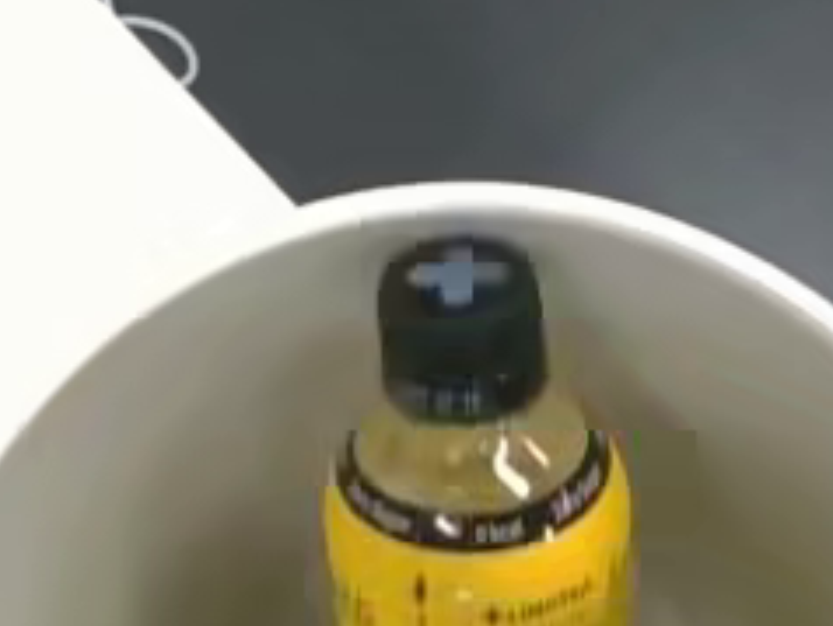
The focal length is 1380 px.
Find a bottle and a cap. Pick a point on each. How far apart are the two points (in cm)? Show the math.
Bottle: pixel (477, 554), depth ≈ 25.7 cm
Cap: pixel (460, 330), depth ≈ 24.8 cm
Difference across the image ≈ 4.2 cm
Depth difference = 25.7 - 24.8 = 0.9 cm
Total distance = sqrt(difference across the image^2 + depth difference^2) = sqrt(4.2^2 + 0.9^2) = 4.3 cm
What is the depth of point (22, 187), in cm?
50.8
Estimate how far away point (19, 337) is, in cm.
49.2
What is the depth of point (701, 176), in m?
1.263
